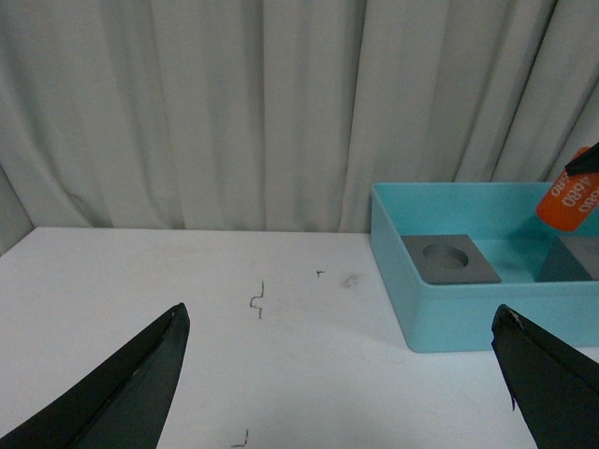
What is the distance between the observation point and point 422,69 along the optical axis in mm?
460

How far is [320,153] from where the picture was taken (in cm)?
53.2

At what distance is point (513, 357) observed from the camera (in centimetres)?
9.2

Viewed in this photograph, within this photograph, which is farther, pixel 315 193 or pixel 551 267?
pixel 315 193

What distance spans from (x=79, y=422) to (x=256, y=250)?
51.5cm

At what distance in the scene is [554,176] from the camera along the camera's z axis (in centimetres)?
56.2

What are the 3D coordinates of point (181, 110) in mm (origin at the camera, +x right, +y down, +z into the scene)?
(-156, -157, 490)

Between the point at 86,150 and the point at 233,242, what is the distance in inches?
9.88

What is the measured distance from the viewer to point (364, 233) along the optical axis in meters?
0.62

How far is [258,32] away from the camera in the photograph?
1.476 feet

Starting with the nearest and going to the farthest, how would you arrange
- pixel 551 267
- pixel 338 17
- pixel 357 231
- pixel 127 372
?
1. pixel 127 372
2. pixel 338 17
3. pixel 551 267
4. pixel 357 231

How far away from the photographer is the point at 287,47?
1.456 feet

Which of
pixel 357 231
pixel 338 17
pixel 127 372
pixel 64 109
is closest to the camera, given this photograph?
pixel 127 372

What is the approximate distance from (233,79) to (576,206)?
41.6 centimetres

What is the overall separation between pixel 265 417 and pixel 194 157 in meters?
0.35

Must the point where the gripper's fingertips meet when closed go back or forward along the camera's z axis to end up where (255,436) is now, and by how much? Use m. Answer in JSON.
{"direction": "forward", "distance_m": 0.228}

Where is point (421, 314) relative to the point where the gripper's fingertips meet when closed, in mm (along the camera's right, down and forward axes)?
(114, 64, 274)

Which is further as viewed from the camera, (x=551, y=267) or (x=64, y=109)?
(x=64, y=109)

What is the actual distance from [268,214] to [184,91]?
220 millimetres

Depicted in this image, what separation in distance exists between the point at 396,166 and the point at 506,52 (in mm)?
190

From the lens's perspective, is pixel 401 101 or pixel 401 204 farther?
pixel 401 204

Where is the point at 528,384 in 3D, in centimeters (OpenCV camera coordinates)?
(5.3, 3.6, 8.6)

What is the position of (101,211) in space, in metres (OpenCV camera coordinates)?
(-0.326, -0.030, 0.613)

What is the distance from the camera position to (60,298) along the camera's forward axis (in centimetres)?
48.1

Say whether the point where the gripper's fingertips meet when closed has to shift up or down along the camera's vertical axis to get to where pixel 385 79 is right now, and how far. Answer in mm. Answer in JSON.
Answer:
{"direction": "up", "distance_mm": 208}

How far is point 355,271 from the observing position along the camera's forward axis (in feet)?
1.75

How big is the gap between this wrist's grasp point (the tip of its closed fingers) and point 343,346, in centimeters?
33.7
